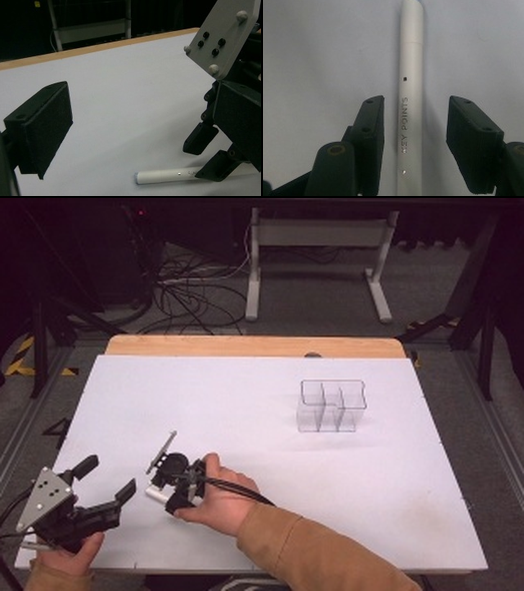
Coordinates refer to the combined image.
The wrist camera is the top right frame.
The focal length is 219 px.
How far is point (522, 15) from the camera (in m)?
0.127
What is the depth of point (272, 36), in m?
0.140
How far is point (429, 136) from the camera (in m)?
0.124
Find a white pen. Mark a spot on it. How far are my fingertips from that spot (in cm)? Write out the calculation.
Where the fingertips would meet: pixel (409, 112), depth ≈ 11.2 cm
White pen: pixel (411, 80), depth ≈ 11.8 cm
Ahead = object depth - fingertip depth = 11.8 - 11.2 = 0.6 cm
Right of the fingertips ≈ 0.1 cm
Down from the fingertips ≈ -1.7 cm
Total distance = sqrt(ahead^2 + right^2 + down^2) = sqrt(0.6^2 + 0.1^2 + (-1.7)^2) = 1.8 cm
